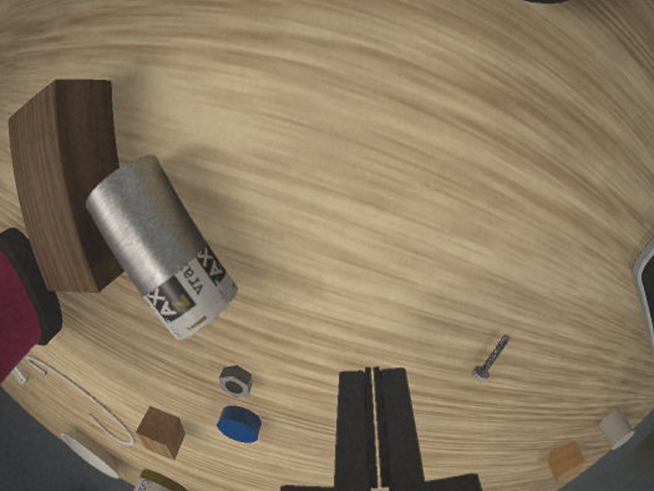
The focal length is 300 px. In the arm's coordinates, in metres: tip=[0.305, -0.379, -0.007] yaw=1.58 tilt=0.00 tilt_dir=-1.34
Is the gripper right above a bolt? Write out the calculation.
Bolt: at (482, 369)
Spot straight below the gripper: (369, 326)
Error right in the image: about 0.056 m
Error up in the image: about -0.031 m
Image right, in the arm's axes = (cos(yaw), sin(yaw)) = (cos(1.58), sin(1.58)) = (-0.009, 1.000)
Image up, in the arm's axes = (-sin(yaw), cos(yaw)) = (-1.000, -0.009)
Move = error right * image right + error up * image up = 0.056 * (-0.009, 1.000) + (-0.031) * (-1.000, -0.009) = (0.030, 0.056) m
Goal = tip + move = (0.305, -0.379) + (0.030, 0.056) = (0.335, -0.323) m
Distance to move = sqrt(0.030^2 + 0.056^2) = 0.064 m
Lined up (within 0.02 m)? 0.064 >= 0.02, so no
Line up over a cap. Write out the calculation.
Cap: at (239, 424)
Spot straight below the gripper: (369, 326)
Error right in the image: about -0.080 m
Error up in the image: about -0.063 m
Image right, in the arm's axes = (cos(yaw), sin(yaw)) = (cos(1.58), sin(1.58)) = (-0.009, 1.000)
Image up, in the arm's axes = (-sin(yaw), cos(yaw)) = (-1.000, -0.009)
Move = error right * image right + error up * image up = -0.080 * (-0.009, 1.000) + (-0.063) * (-1.000, -0.009) = (0.064, -0.079) m
Goal = tip + move = (0.305, -0.379) + (0.064, -0.079) = (0.369, -0.458) m
Distance to move = sqrt(0.064^2 + (-0.079)^2) = 0.102 m
Lined up to begin with (within 0.02 m)? 0.102 >= 0.02, so no
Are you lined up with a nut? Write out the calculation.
Nut: at (238, 376)
Spot straight below the gripper: (369, 326)
Error right in the image: about -0.067 m
Error up in the image: about -0.025 m
Image right, in the arm's axes = (cos(yaw), sin(yaw)) = (cos(1.58), sin(1.58)) = (-0.009, 1.000)
Image up, in the arm's axes = (-sin(yaw), cos(yaw)) = (-1.000, -0.009)
Move = error right * image right + error up * image up = -0.067 * (-0.009, 1.000) + (-0.025) * (-1.000, -0.009) = (0.026, -0.067) m
Goal = tip + move = (0.305, -0.379) + (0.026, -0.067) = (0.331, -0.446) m
Distance to move = sqrt(0.026^2 + (-0.067)^2) = 0.072 m
Lined up (within 0.02 m)? 0.072 >= 0.02, so no
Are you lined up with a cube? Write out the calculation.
Cube: at (566, 461)
Spot straight below the gripper: (369, 326)
Error right in the image: about 0.178 m
Error up in the image: about -0.182 m
Image right, in the arm's axes = (cos(yaw), sin(yaw)) = (cos(1.58), sin(1.58)) = (-0.009, 1.000)
Image up, in the arm's axes = (-sin(yaw), cos(yaw)) = (-1.000, -0.009)
Move = error right * image right + error up * image up = 0.178 * (-0.009, 1.000) + (-0.182) * (-1.000, -0.009) = (0.180, 0.180) m
Goal = tip + move = (0.305, -0.379) + (0.180, 0.180) = (0.485, -0.199) m
Distance to move = sqrt(0.180^2 + 0.180^2) = 0.255 m
Lined up (within 0.02 m)? 0.255 >= 0.02, so no
